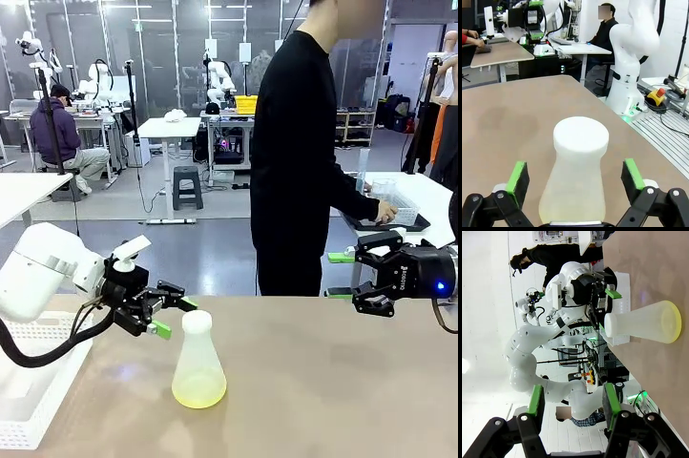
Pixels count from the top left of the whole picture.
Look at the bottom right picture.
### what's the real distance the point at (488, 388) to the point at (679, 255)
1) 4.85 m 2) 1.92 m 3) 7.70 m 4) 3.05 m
1

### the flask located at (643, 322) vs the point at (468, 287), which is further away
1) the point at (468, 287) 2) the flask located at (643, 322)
1

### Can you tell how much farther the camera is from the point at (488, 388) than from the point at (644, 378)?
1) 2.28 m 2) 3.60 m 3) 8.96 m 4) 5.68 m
2

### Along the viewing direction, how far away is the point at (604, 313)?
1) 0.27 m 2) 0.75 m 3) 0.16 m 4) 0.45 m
4

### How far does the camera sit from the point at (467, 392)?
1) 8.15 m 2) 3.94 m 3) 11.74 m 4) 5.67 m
2

